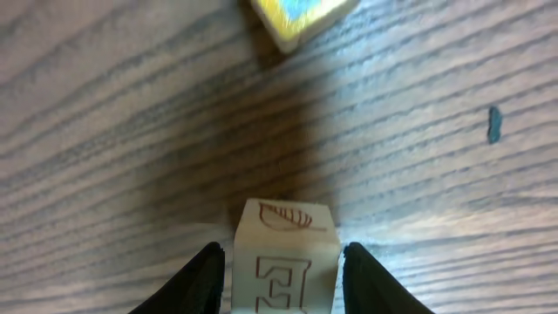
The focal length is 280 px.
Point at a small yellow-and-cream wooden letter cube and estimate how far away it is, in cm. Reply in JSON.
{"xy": [288, 245], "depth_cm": 8.1}
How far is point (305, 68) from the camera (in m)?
0.10
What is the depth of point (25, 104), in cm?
10.2
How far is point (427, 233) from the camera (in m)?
0.11
